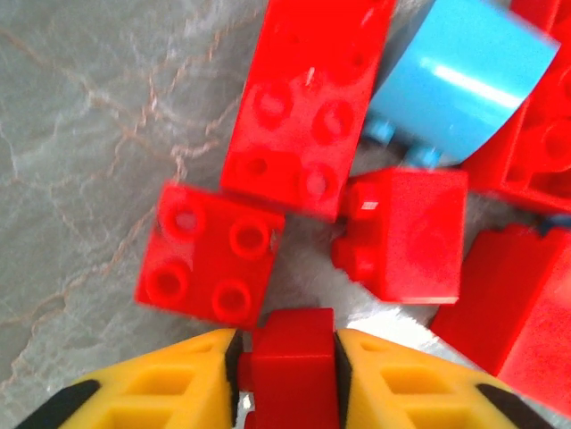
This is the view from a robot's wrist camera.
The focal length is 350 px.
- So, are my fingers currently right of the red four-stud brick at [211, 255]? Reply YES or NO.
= YES
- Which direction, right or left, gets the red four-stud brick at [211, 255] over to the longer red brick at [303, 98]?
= right
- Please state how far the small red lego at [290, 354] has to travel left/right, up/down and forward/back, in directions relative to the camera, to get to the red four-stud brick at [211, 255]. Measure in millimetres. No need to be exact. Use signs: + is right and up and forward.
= -19, 20, 11
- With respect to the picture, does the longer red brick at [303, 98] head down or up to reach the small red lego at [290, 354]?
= down
